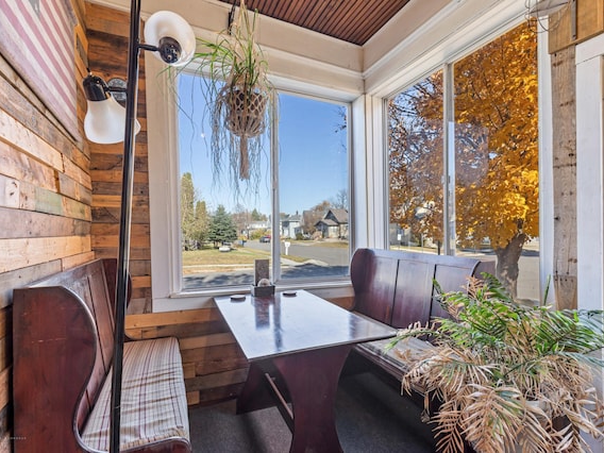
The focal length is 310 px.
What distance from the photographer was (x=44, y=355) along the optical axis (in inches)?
40.0

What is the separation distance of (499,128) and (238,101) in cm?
158

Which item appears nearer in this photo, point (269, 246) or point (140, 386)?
point (140, 386)

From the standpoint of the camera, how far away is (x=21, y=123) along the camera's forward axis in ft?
3.61

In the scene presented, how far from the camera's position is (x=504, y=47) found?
6.28 feet

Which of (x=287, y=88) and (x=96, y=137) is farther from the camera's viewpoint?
(x=287, y=88)

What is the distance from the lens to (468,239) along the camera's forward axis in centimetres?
211

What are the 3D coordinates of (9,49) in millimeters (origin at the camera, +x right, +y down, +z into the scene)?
(-896, -542, 953)

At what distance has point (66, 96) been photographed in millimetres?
1595

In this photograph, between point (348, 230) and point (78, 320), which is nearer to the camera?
point (78, 320)

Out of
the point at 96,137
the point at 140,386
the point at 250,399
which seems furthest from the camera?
the point at 250,399

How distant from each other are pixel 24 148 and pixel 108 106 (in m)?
0.33

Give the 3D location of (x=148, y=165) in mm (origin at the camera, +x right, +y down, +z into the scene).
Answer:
(-1100, -438, 2225)

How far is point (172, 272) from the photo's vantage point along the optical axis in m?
2.29

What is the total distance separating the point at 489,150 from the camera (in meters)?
1.95

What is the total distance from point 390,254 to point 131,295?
194 centimetres

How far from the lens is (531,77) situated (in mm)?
1747

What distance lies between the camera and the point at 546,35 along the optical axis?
5.27ft

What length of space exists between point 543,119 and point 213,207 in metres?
2.23

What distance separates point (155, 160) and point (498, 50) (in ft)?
7.89

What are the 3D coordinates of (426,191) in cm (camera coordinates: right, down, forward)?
(100, -28, 246)

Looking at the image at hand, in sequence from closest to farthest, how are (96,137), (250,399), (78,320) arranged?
(78,320)
(96,137)
(250,399)

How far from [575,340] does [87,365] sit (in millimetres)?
1722
